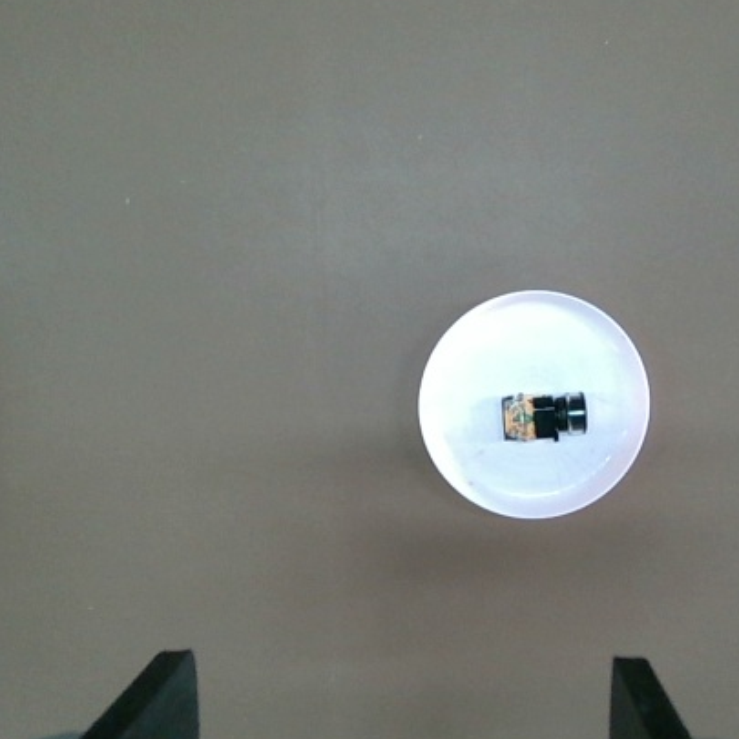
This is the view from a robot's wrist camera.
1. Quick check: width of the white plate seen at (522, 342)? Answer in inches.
7.3 inches
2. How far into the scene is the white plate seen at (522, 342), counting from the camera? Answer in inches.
22.4 inches
